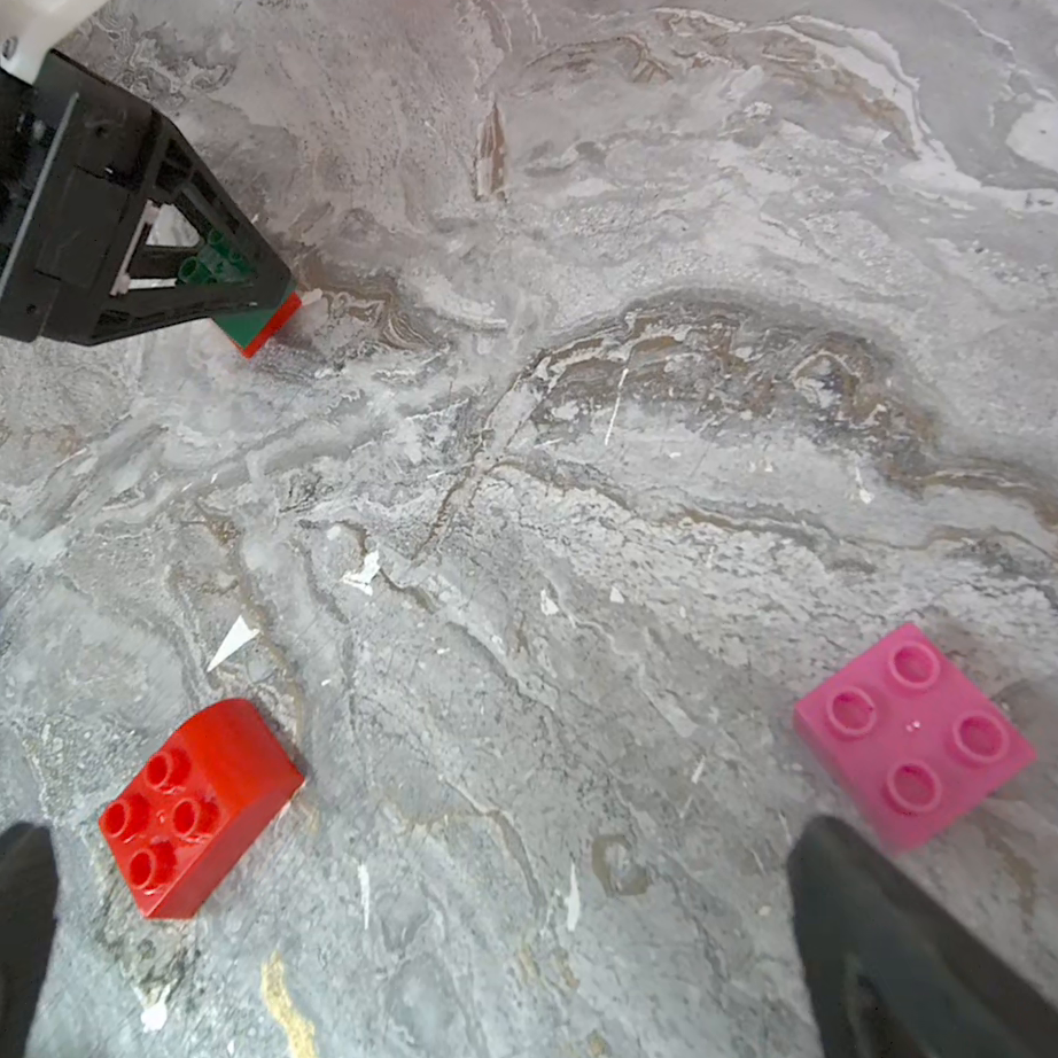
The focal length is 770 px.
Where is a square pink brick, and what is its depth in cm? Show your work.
Pixel: (904, 731)
Edges: (843, 787), (975, 686)
Size in the image = √((975 − 843)² + (787 − 686)²) = 166 px
True size ≈ 3.4 cm
Distance = focal length × true size / size in the image = 770 × 3.4 / 166 = 15.8 cm
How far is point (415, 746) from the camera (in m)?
0.221
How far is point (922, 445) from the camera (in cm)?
20.9
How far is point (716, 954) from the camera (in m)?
0.174
